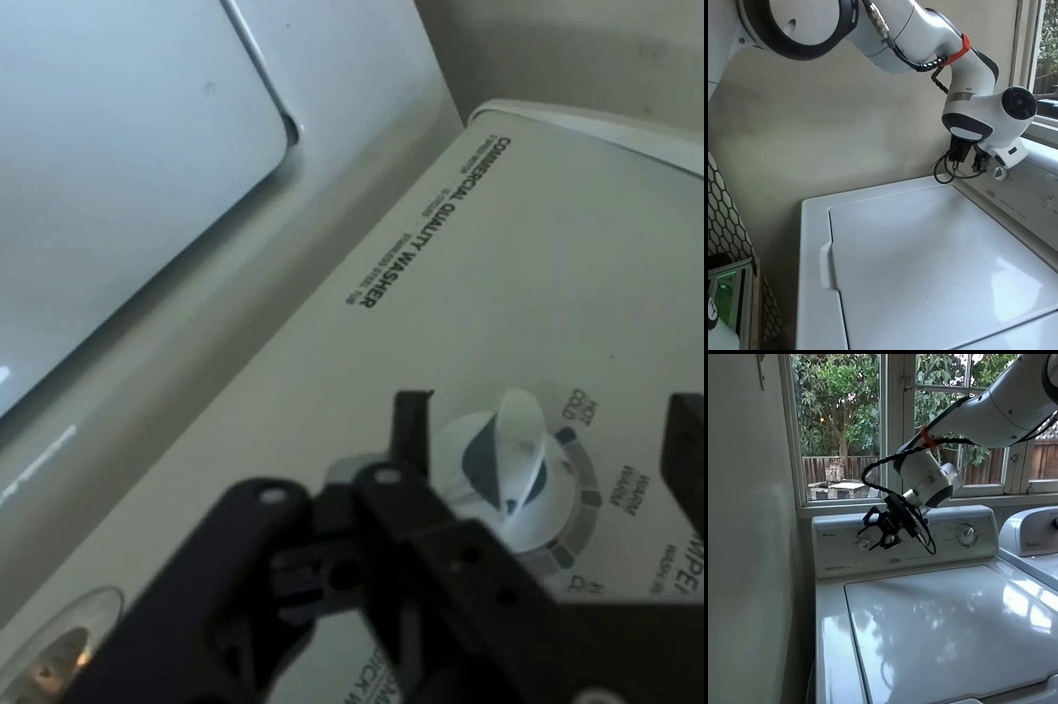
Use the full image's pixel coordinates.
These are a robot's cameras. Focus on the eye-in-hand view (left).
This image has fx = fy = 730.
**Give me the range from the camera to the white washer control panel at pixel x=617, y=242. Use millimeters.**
237 millimeters from the camera.

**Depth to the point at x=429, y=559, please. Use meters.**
About 0.093 meters from the camera.

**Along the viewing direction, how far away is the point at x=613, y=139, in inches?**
That's 10.4 inches.

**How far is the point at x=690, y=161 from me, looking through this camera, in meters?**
0.254 meters.

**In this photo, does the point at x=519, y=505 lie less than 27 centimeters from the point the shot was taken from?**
yes

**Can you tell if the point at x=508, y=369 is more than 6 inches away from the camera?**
yes

